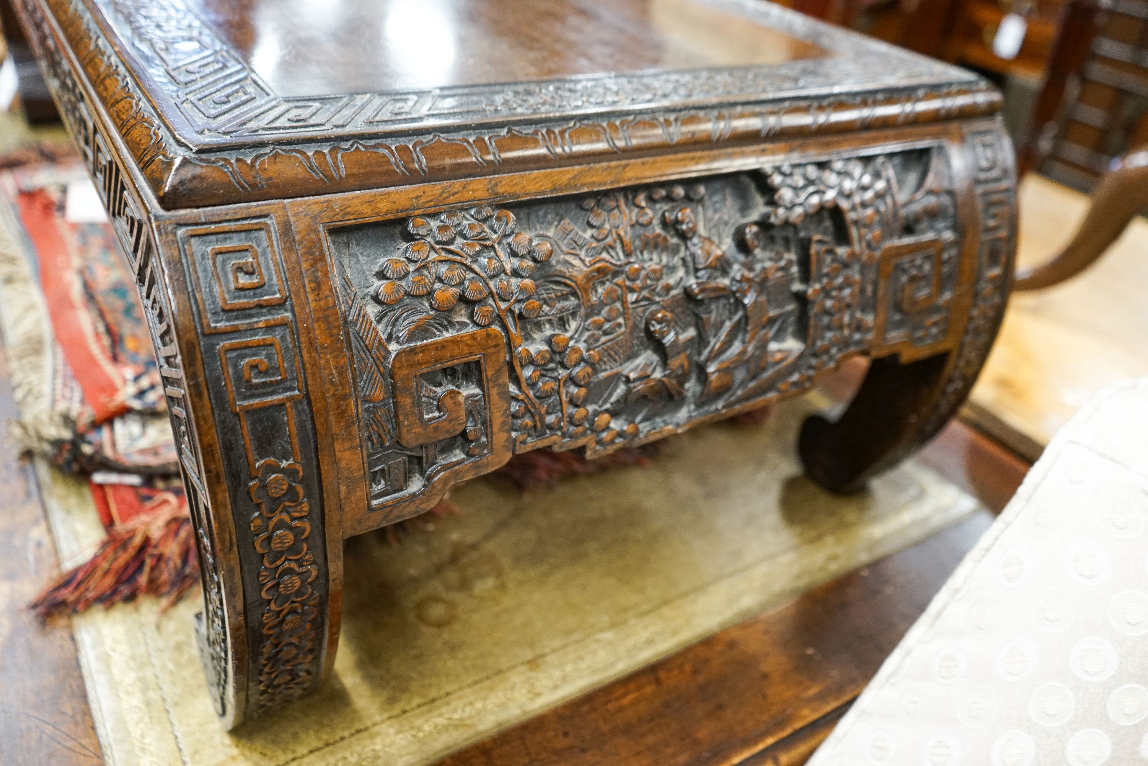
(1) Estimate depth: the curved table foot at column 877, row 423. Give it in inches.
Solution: 33.5
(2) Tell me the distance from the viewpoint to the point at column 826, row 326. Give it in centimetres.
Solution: 71.2
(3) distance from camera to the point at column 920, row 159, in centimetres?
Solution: 74.2
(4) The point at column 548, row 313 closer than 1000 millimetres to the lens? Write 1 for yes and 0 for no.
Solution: 1
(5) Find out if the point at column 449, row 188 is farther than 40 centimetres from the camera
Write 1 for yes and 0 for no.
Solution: 1
